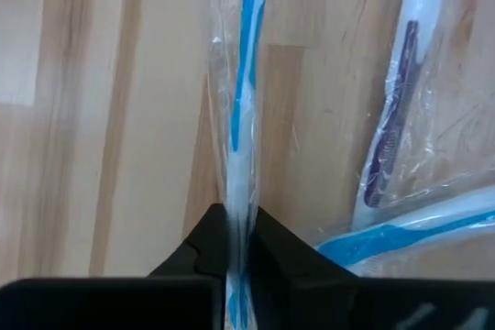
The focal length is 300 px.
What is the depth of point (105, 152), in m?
0.139
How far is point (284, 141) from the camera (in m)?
0.116
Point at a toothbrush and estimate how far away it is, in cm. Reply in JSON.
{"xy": [465, 212], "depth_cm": 9.9}
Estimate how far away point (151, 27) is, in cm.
12.9
